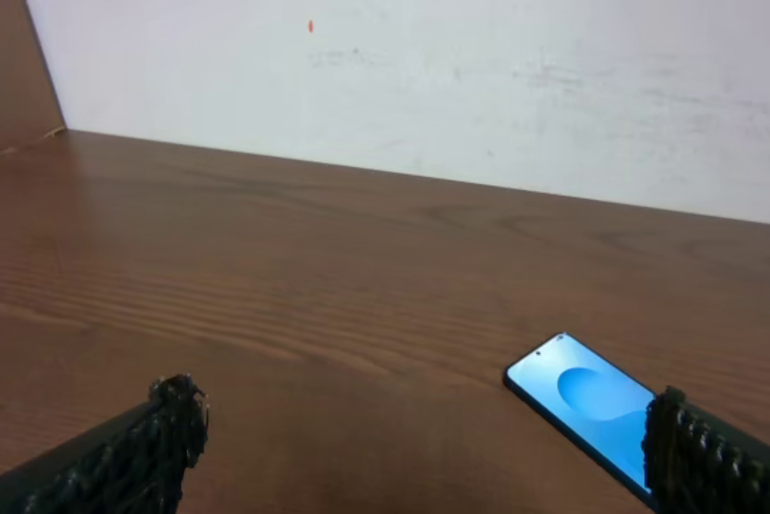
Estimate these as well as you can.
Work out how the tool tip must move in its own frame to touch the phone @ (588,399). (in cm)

11.2 to the right; 15.2 down; 16.8 forward

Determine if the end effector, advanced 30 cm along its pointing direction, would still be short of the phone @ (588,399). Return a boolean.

false

